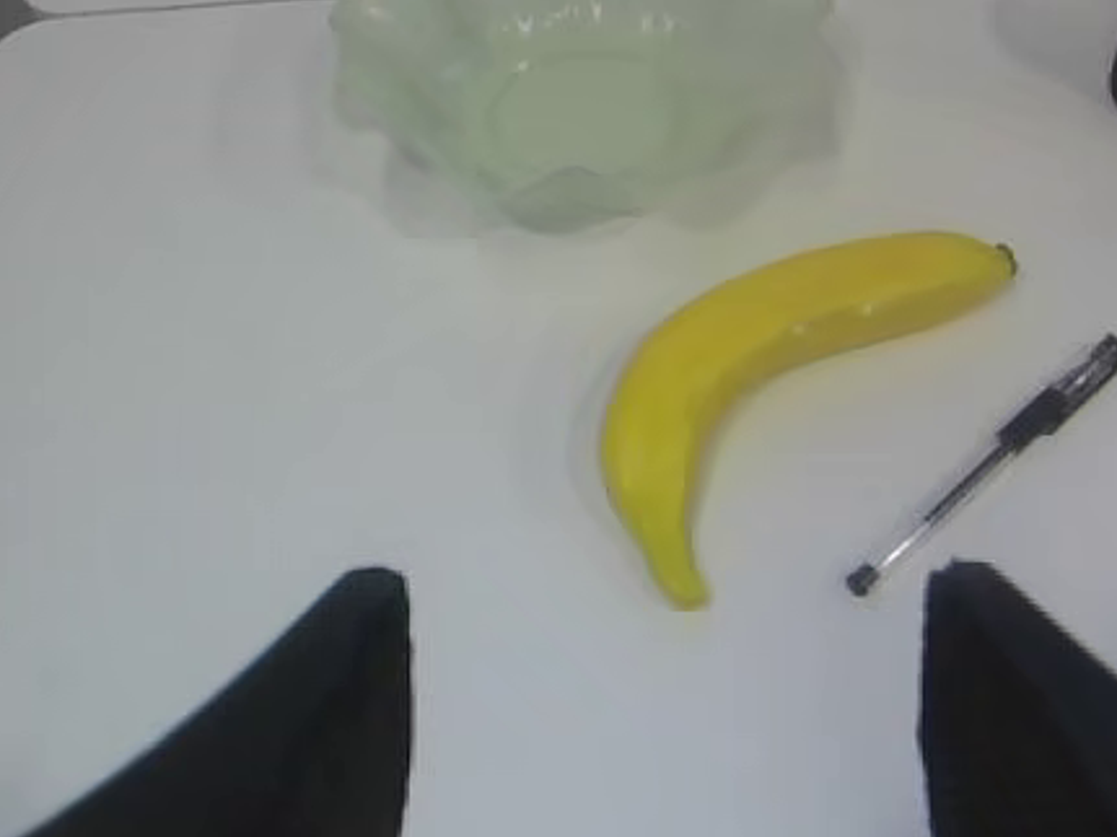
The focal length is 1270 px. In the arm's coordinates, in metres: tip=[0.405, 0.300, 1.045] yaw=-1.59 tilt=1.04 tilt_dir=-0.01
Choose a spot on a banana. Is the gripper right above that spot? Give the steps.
Banana: at (830, 299)
Where the gripper would land: below the picture
Error right in the picture ≈ 0.060 m
Error up in the picture ≈ 0.252 m
Picture right, in the arm's axes = (cos(yaw), sin(yaw)) = (cos(-1.59), sin(-1.59)) = (-0.019, -1.000)
Picture up, in the arm's axes = (-sin(yaw), cos(yaw)) = (1.000, -0.019)
Move = error right * picture right + error up * picture up = 0.060 * (-0.019, -1.000) + 0.252 * (1.000, -0.019) = (0.251, -0.065) m
Goal = tip + move = (0.405, 0.300) + (0.251, -0.065) = (0.656, 0.235) m
Length of the move = sqrt(0.251^2 + (-0.065)^2) = 0.259 m
Lined up (within 0.02 m)? 0.259 >= 0.02, so no
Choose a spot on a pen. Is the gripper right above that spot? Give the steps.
Pen: at (1071, 389)
Where the gripper would land: below the picture
Error right in the picture ≈ 0.150 m
Error up in the picture ≈ 0.228 m
Picture right, in the arm's axes = (cos(yaw), sin(yaw)) = (cos(-1.59), sin(-1.59)) = (-0.019, -1.000)
Picture up, in the arm's axes = (-sin(yaw), cos(yaw)) = (1.000, -0.019)
Move = error right * picture right + error up * picture up = 0.150 * (-0.019, -1.000) + 0.228 * (1.000, -0.019) = (0.225, -0.154) m
Goal = tip + move = (0.405, 0.300) + (0.225, -0.154) = (0.630, 0.146) m
Length of the move = sqrt(0.225^2 + (-0.154)^2) = 0.273 m
Lined up (within 0.02 m)? 0.273 >= 0.02, so no
